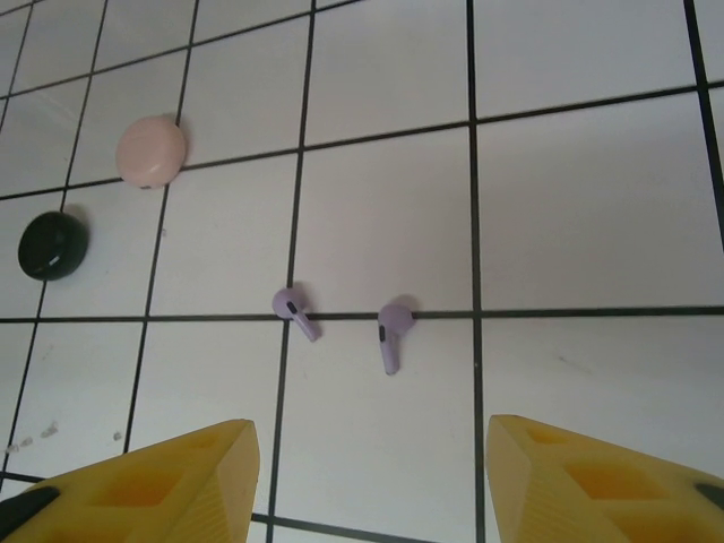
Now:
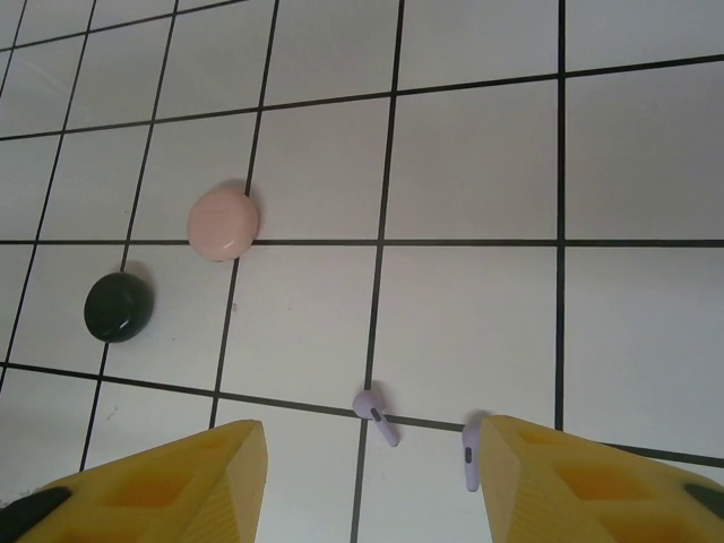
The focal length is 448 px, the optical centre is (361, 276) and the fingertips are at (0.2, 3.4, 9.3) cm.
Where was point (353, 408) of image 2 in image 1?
[274, 310]
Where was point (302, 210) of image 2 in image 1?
[228, 132]
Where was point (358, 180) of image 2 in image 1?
[279, 95]
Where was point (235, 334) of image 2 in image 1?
[165, 258]
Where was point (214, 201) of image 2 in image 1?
[141, 128]
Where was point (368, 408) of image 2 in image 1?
[285, 304]
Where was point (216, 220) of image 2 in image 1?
[142, 144]
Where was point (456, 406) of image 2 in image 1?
[375, 297]
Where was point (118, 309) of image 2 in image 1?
[51, 245]
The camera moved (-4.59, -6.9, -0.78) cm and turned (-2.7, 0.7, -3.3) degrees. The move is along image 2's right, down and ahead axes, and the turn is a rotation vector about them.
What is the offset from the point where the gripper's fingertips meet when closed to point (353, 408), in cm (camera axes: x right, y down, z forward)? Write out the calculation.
Match in image 1: (274, 310)
Lens distortion: small
Corrected for the turn = (274, 310) rotated by (2.7, -0.7, 3.3) degrees = (267, 284)
Parallax in y = 284 - 408 = -124 px
Pixels from centre = 284 - 276 = 8 px
Depth = (focal length × move down - pixels from centre × move ahead) / parallax = (448 × (-6.9) - 8 × (-0.78)) / (-124) = (-3091.2 - (-6.24)) / (-124) = -3084.96 / (-124) = 24.9 cm
Right of the camera = (x - centre x) × depth / focal length = (353 - 361) × 24.9 / 448 = -0.4 cm
Down from the camera = (y - centre y) × depth / focal length = (408 - 276) × 24.9 / 448 = 7.3 cm
Offset = (right, down, depth) - fingertips = (-0.4, 7.3, 24.9) - (0.2, 3.4, 9.3) = (-0.6, 3.9, 15.6) cm
Would the fingertips close on that exact spot? no
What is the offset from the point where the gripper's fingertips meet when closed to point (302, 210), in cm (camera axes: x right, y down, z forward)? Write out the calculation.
Match in image 1: (228, 132)
Lens distortion: small
Corrected for the turn = (228, 132) rotated by (2.7, -0.7, 3.3) degrees = (229, 100)
Parallax in y = 100 - 210 = -110 px
Pixels from centre = 100 - 276 = -176 px
Depth = (focal length × move down - pixels from centre × move ahead) / parallax = (448 × (-6.9) - (-176) × (-0.78)) / (-110) = (-3091.2 - 137.28) / (-110) = -3228.48 / (-110) = 29.3 cm
Right of the camera = (x - centre x) × depth / focal length = (302 - 361) × 29.3 / 448 = -3.9 cm
Down from the camera = (y - centre y) × depth / focal length = (210 - 276) × 29.3 / 448 = -4.3 cm
Offset = (right, down, depth) - fingertips = (-3.9, -4.3, 29.3) - (0.2, 3.4, 9.3) = (-4.1, -7.7, 20.0) cm
Would the fingertips close on that exact spot? no
